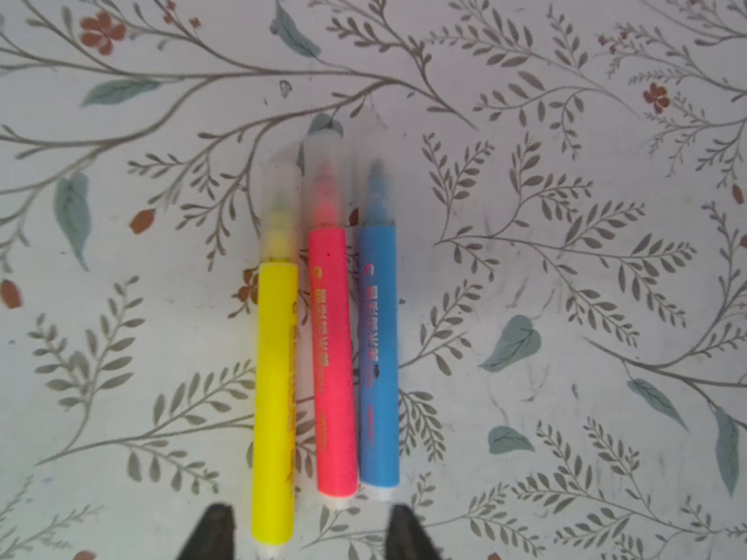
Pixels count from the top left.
Is the gripper pointing at the pink plastic pen at pixel column 332, row 365 with an error of more than 2.8cm? -> No
Is the blue plastic pen at pixel column 378, row 357 further than 2cm from the axis the gripper points along? -> Yes
Would a leftward move of the gripper carry it away from the yellow plastic pen at pixel column 273, row 399? -> No
If the gripper moves 3cm forward, will its fingertips undershoot the pink plastic pen at pixel column 332, row 365? -> Yes
Would advancing the gripper 4cm along its pointing direction carry the fingertips beyond the point level with the yellow plastic pen at pixel column 273, row 399? -> No
